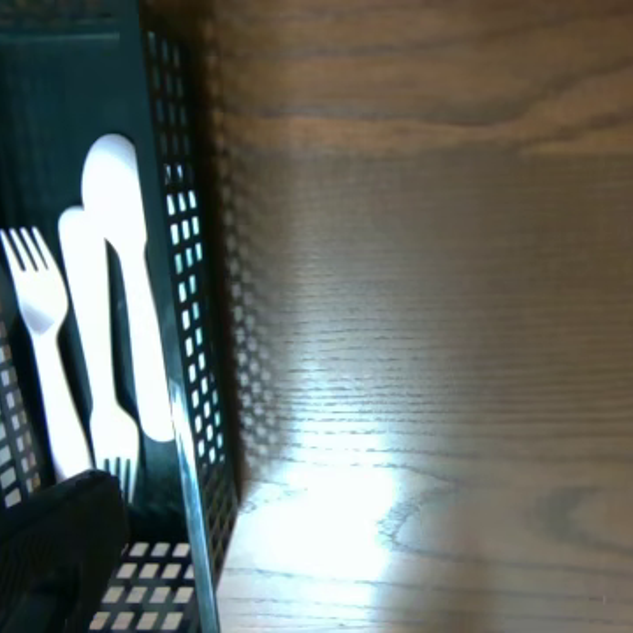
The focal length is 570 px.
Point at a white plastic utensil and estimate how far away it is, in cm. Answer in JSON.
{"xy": [113, 190], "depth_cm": 27.3}
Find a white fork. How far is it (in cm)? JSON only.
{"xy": [37, 282], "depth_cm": 28.6}
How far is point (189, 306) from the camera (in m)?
0.245
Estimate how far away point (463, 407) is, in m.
0.309
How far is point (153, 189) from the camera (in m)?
0.210
